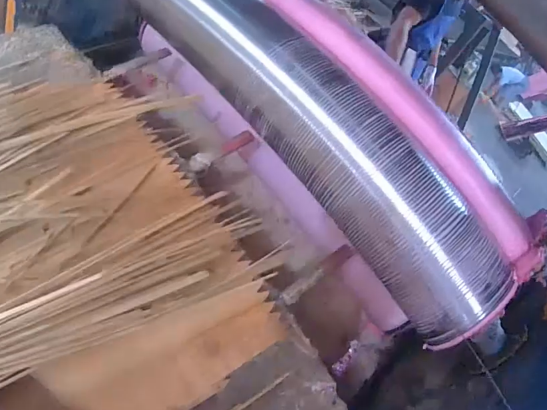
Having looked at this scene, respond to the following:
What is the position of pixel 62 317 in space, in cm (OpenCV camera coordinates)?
(-25.5, 13.5, 44.2)

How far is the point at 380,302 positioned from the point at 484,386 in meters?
0.45

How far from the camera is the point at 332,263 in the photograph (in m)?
0.89

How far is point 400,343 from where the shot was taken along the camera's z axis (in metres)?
1.22

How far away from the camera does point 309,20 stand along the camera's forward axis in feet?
2.62

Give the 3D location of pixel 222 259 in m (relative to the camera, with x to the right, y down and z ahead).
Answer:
(-0.083, 0.089, 0.668)

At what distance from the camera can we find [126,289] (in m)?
0.52

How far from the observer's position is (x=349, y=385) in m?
1.15

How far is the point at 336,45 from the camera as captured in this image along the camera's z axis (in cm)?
77.8

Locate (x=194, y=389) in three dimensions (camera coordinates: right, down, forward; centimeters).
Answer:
(-10.9, 26.3, 54.1)

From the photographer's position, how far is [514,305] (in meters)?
0.75

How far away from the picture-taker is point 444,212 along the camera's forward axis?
2.210 ft

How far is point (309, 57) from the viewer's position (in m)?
0.75
